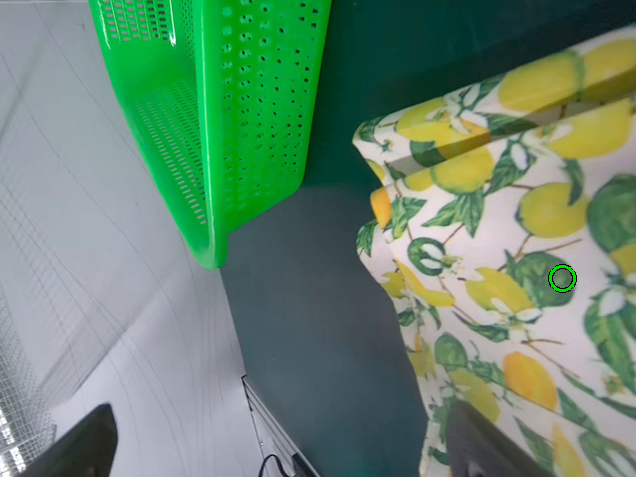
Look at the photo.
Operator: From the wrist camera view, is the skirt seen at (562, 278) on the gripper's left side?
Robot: No.
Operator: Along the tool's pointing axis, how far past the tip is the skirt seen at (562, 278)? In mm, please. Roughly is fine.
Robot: About 36 millimetres.
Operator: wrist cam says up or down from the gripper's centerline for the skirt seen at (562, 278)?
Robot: Up.
